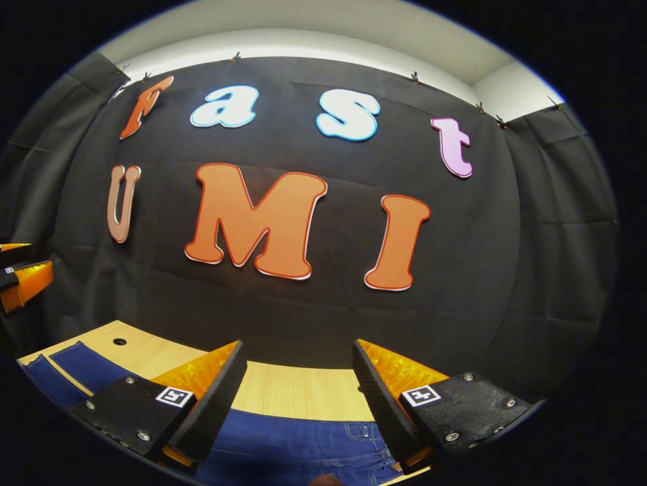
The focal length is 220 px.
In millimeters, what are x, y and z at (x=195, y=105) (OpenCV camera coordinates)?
(-386, -511, 465)

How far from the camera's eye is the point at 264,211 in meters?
0.517

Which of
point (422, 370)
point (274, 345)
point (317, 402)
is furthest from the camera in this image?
point (274, 345)

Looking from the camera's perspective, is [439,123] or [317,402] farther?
[439,123]

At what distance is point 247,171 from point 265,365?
682 mm

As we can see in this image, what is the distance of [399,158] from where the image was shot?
0.549m

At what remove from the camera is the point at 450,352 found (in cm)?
63.4

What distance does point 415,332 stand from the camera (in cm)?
59.2

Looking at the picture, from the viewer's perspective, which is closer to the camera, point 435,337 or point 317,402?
point 317,402

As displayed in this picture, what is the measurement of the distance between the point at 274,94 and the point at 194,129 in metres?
0.274

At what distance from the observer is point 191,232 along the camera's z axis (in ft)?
1.634

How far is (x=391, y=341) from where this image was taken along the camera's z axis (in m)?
0.586

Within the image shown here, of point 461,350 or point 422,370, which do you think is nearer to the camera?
point 422,370

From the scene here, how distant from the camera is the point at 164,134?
1.490 feet

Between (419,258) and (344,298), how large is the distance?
0.819 ft

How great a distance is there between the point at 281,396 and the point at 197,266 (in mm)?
477

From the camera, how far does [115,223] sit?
42.1 cm

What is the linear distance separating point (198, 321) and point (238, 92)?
0.824 metres

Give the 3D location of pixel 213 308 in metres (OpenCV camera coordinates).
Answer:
(-0.303, 0.211, 0.524)

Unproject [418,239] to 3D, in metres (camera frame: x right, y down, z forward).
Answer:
(0.274, -0.011, 0.576)

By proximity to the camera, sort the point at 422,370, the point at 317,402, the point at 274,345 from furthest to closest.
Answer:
the point at 274,345, the point at 317,402, the point at 422,370

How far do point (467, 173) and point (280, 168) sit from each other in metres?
0.612

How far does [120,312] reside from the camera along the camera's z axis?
481mm
